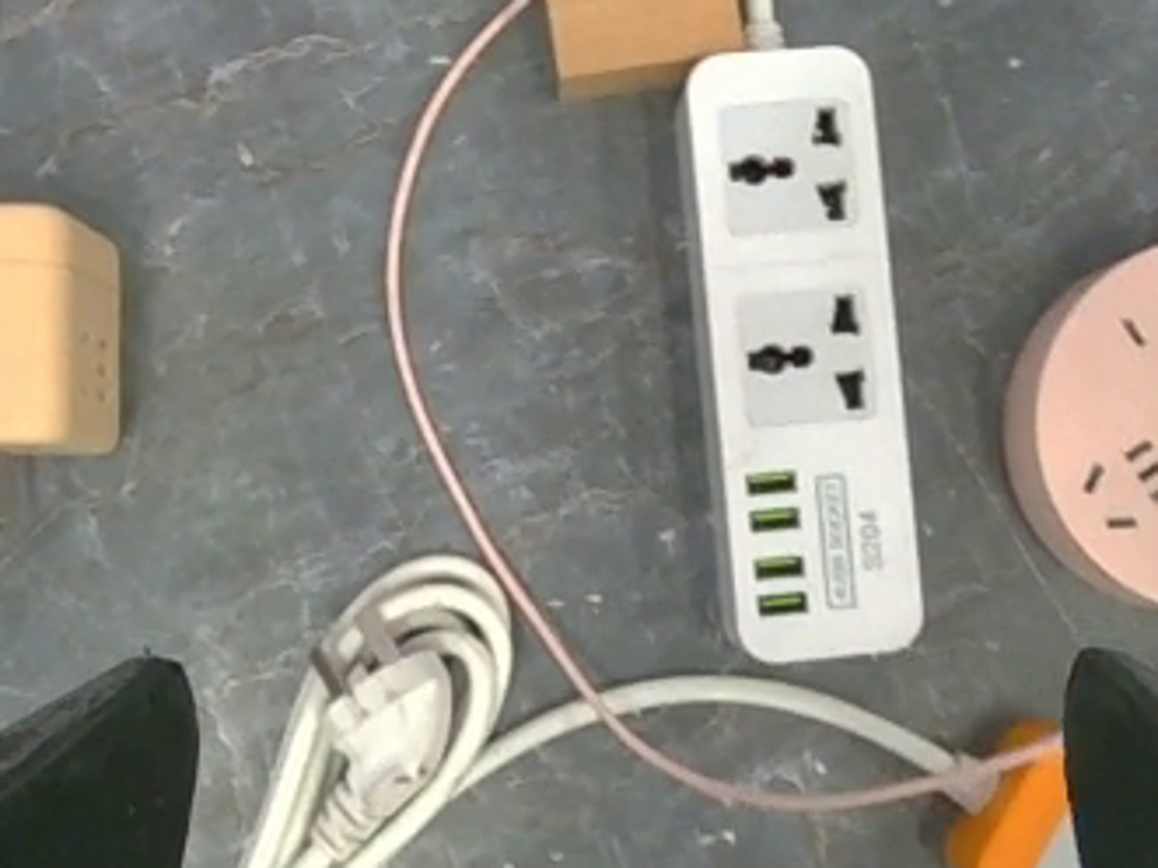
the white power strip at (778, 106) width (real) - 0.051 meters
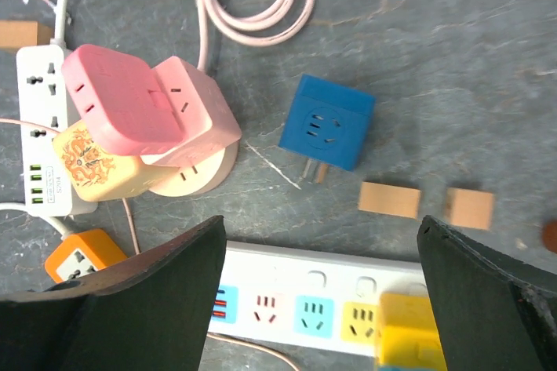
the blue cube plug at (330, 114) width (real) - 0.059 meters
